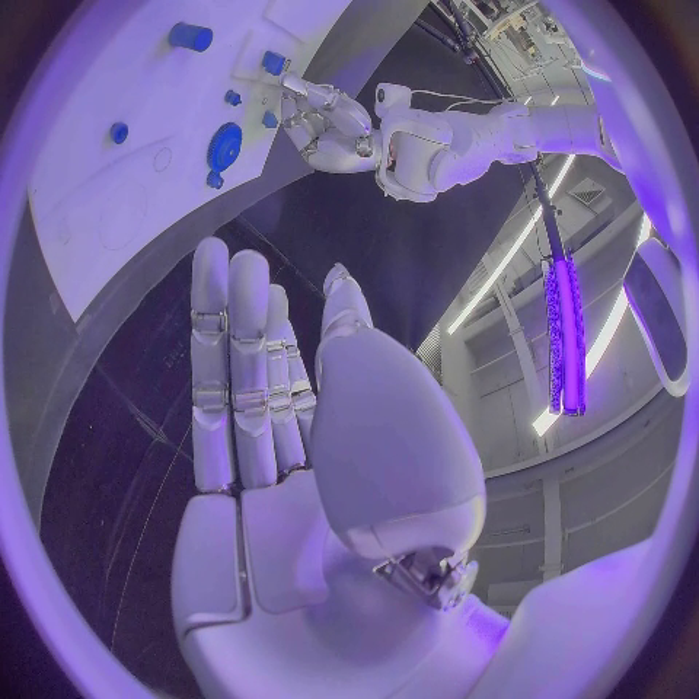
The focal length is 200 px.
Estimate how far from the lens point [229, 233] is.
A: 74.0 cm
B: 161.7 cm
A
Could you estimate how far point [474, 338] is from the camera?
A: 446.0 cm
B: 767.7 cm
C: 259.1 cm
C
What's the camera depth reading for point [498, 401]?
A: 207.8 cm
B: 358.0 cm
A
